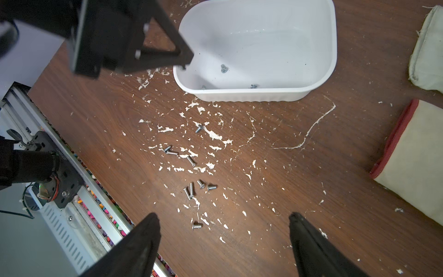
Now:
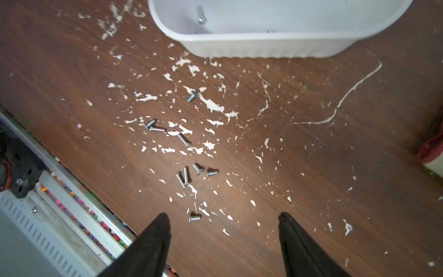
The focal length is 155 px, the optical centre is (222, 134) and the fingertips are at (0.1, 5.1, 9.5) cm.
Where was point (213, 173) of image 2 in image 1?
[213, 188]
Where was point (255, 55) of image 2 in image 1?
[243, 100]
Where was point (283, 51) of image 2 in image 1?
[261, 97]
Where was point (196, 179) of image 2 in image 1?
[200, 193]
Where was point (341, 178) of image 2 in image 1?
[314, 192]
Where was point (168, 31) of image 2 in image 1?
[184, 87]
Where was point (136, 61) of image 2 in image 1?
[160, 104]
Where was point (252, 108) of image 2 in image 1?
[243, 137]
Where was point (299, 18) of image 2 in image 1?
[271, 76]
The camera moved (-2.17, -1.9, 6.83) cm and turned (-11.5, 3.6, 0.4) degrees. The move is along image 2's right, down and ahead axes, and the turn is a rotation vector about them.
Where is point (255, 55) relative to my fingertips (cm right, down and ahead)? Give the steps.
Same point in image 1: (243, 100)
Lens distortion: small
With the camera's turn undone = (243, 100) rotated by (11.5, -3.6, -0.4) degrees = (234, 66)
Disparity in x = 234 − 255 = -21 px
Pixels from centre = 234 − 222 = 12 px
Depth = (focal length × move right − pixels from centre × move ahead) ÷ disparity = (155 × (-2.17) − 12 × 6.83) ÷ (-21) = (-336.35 − 81.96) ÷ (-21) = -418.31 ÷ (-21) = 19.9 cm
Right of the camera ≈ 4.2 cm
Down from the camera ≈ -9.4 cm
From the fingertips = (right, down, depth) − fingertips = (4.2, -9.4, 19.9) − (0.1, 5.1, 9.5) = (4.1, -14.5, 10.4) cm
Between the fingers? no
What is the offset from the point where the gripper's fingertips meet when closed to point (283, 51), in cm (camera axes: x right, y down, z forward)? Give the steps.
Same point in image 1: (261, 97)
Lens distortion: small
With the camera's turn undone = (261, 97) rotated by (11.5, -3.6, -0.4) degrees = (253, 63)
Disparity in x = 253 − 283 = -30 px
Pixels from centre = 253 − 222 = 31 px
Depth = (focal length × move right − pixels from centre × move ahead) ÷ disparity = (155 × (-2.17) − 31 × 6.83) ÷ (-30) = (-336.35 − 211.73) ÷ (-30) = -548.08 ÷ (-30) = 18.3 cm
Right of the camera ≈ 7.2 cm
Down from the camera ≈ -9.2 cm
From the fingertips = (right, down, depth) − fingertips = (7.2, -9.2, 18.3) − (0.1, 5.1, 9.5) = (7.1, -14.3, 8.8) cm
Between the fingers? no
